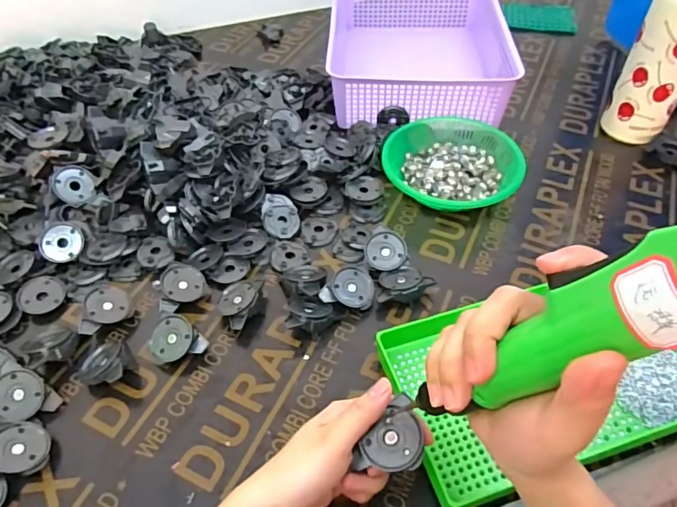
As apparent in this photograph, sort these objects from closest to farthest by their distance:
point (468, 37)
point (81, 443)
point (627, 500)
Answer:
point (627, 500), point (81, 443), point (468, 37)

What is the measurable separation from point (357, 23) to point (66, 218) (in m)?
0.605

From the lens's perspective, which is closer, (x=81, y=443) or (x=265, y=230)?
(x=81, y=443)

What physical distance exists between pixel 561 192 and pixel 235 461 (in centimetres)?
47.5

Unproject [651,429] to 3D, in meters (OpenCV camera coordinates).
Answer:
(0.247, 0.139, 0.391)

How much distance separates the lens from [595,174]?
622mm

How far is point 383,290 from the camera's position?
489mm

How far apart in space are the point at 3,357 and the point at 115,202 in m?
0.191

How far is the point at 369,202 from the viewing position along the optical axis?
22.83 inches

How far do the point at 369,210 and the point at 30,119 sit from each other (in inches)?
19.08

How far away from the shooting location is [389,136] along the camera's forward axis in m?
0.608

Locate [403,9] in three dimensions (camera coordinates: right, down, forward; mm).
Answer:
(117, -441, 893)

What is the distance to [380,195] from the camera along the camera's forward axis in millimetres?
584

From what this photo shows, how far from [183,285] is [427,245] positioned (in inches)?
10.30

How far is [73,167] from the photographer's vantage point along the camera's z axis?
1.832ft

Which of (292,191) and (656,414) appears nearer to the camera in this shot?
(656,414)

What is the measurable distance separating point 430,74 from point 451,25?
0.525 feet

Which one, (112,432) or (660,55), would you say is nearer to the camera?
(112,432)

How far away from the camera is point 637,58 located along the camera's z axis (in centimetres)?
60.0

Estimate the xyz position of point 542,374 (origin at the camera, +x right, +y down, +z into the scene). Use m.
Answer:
(0.091, 0.054, 0.220)

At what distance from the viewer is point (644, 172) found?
0.624m

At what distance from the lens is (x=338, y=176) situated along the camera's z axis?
60.4cm

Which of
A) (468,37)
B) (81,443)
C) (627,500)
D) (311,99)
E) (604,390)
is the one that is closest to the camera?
(604,390)
